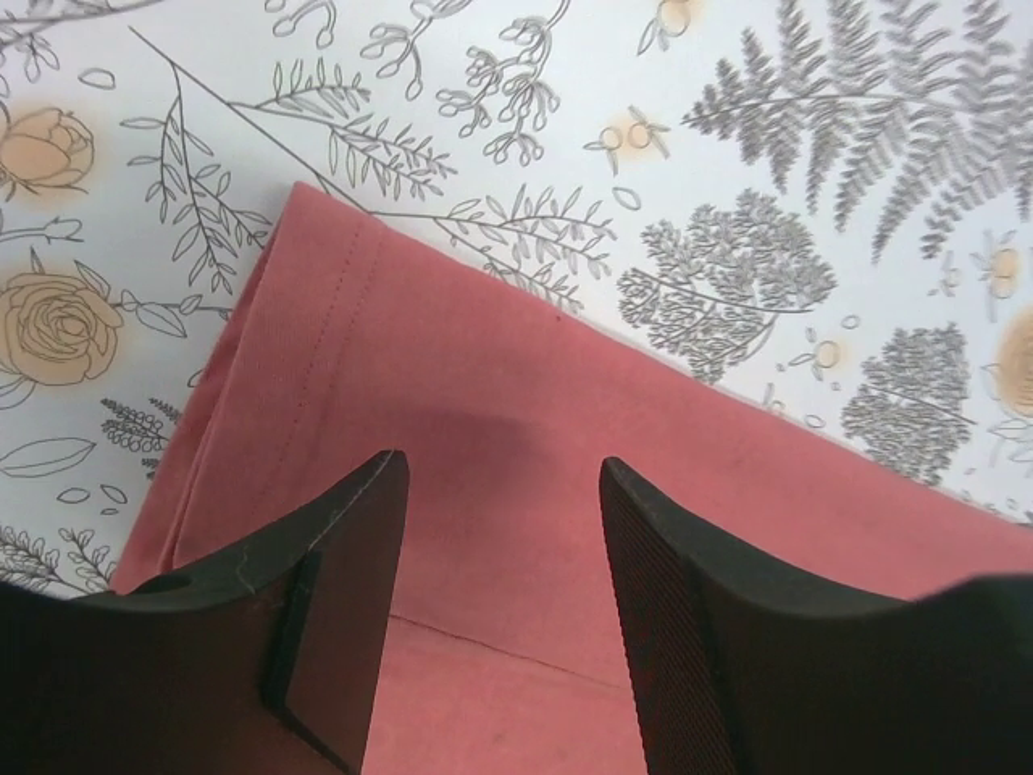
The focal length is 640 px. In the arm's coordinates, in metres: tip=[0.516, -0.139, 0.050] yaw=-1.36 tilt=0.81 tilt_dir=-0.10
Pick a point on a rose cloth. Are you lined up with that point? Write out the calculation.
Rose cloth: at (363, 346)
Where the gripper would land, going straight down: (470, 448)
Error right in the picture ≈ -0.029 m
Error up in the picture ≈ 0.029 m
Picture right, in the arm's axes = (cos(yaw), sin(yaw)) = (cos(-1.36), sin(-1.36)) = (0.209, -0.978)
Picture up, in the arm's axes = (-sin(yaw), cos(yaw)) = (0.978, 0.209)
Move = error right × picture right + error up × picture up = -0.029 × (0.209, -0.978) + 0.029 × (0.978, 0.209) = (0.022, 0.034) m
Target = tip + move = (0.516, -0.139) + (0.022, 0.034) = (0.538, -0.105) m
Length of the move = √(0.022² + 0.034²) = 0.040 m
Lined up (within 0.02 m)? 0.040 ≥ 0.02, so no
